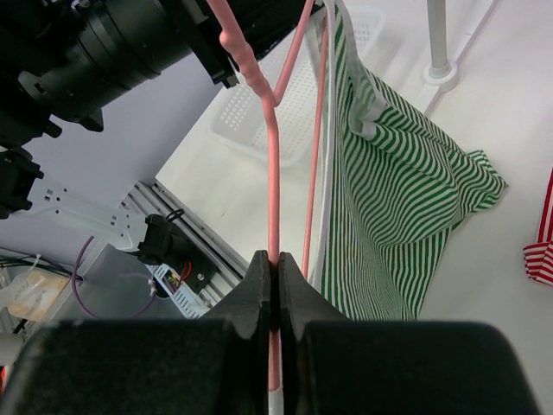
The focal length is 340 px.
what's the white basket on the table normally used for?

holding or storing things

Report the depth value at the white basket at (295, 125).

28.6 in

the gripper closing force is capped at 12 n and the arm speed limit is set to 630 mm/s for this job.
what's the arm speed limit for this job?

the arm speed limit is 630 mm/s.

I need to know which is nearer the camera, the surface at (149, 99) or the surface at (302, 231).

The surface at (302, 231)

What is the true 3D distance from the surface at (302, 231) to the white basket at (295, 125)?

9.5 in

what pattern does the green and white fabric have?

it has green and white stripes.

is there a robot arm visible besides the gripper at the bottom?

yes, there is

